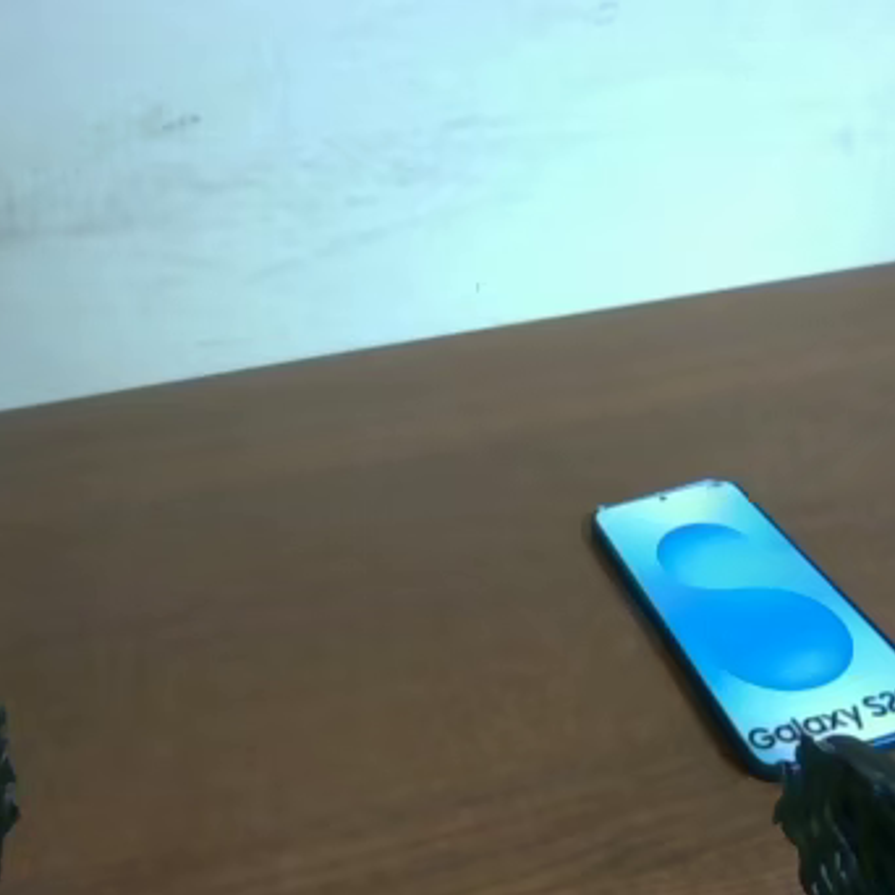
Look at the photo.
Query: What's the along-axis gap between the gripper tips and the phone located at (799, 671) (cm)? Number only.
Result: 18
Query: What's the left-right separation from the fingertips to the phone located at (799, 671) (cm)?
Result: 14 right
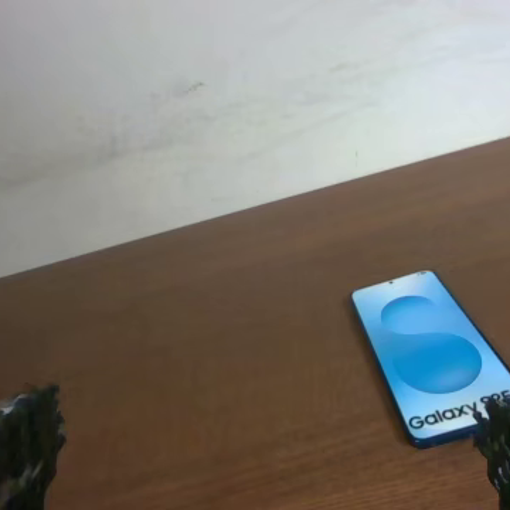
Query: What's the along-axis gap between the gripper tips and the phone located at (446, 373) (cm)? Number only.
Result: 17
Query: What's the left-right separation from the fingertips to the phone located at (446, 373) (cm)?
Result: 11 right
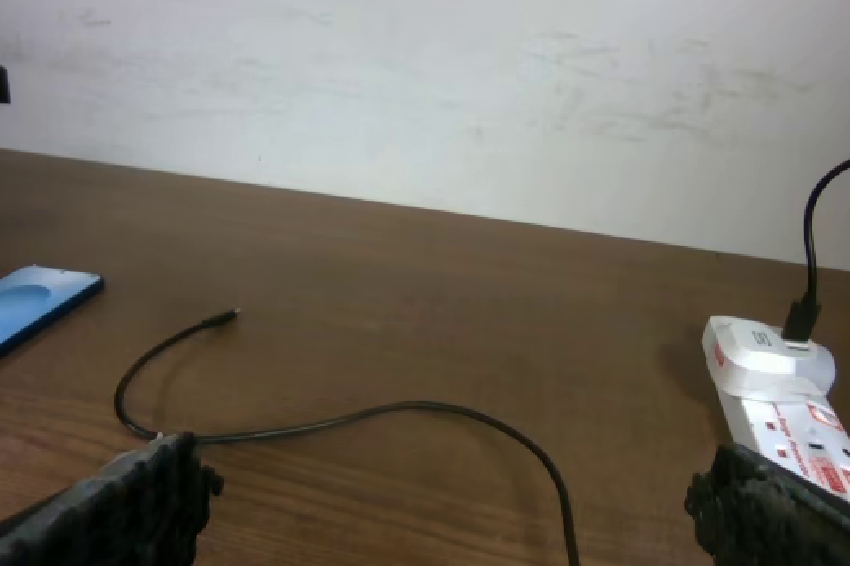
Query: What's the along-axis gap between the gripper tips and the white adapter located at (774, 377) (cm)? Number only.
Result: 20
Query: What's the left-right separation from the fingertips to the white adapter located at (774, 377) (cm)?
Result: 20 right
